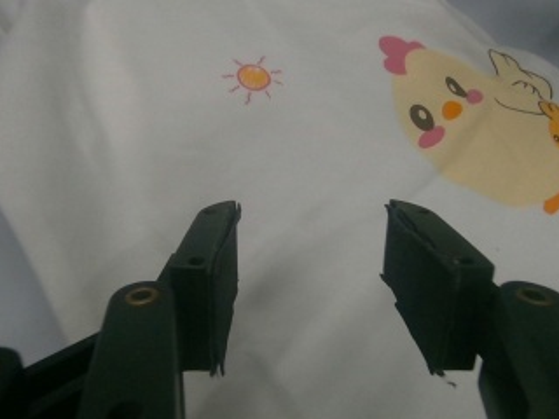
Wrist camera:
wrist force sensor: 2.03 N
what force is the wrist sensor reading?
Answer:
the wrist sensor is reading 2.03 N.
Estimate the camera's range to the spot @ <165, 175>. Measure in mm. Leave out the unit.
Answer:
147
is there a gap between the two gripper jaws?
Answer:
yes, the jaws are spread apart with a gap between them.
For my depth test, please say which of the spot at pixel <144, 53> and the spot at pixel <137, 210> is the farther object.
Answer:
spot at pixel <144, 53>
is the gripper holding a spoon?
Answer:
no, no spoon here
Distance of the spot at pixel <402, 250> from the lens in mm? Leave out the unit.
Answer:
90
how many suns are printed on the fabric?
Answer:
there's just one sun printed on it.
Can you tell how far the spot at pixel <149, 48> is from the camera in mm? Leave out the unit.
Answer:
173
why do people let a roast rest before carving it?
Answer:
resting helps the meat hold onto its juices when it's cut.
